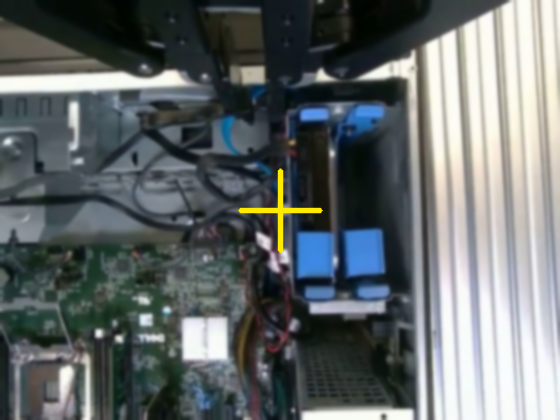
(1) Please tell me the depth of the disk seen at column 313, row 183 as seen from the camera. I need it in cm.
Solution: ~20.9 centimeters.
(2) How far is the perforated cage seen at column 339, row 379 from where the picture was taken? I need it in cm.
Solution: ~22.6 centimeters.
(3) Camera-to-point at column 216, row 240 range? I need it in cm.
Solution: ~33.8 centimeters.
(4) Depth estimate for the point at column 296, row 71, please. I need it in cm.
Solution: ~10.5 centimeters.
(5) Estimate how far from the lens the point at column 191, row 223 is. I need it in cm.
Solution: ~35.4 centimeters.
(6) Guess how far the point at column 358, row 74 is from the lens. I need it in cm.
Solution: ~10.7 centimeters.
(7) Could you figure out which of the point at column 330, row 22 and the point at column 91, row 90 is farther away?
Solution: The point at column 91, row 90.
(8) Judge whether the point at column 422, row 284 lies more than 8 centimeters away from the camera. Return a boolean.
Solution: True
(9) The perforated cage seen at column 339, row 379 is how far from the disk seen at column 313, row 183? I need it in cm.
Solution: ~13.0 centimeters.
